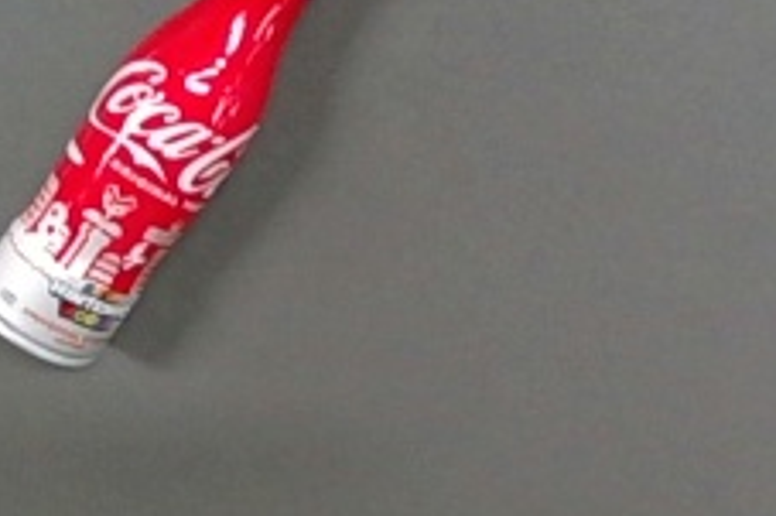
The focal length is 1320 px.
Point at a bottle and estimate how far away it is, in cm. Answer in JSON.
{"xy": [165, 131], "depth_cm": 45.7}
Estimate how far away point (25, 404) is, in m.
0.531
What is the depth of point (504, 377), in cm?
52.8
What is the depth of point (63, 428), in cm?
53.4
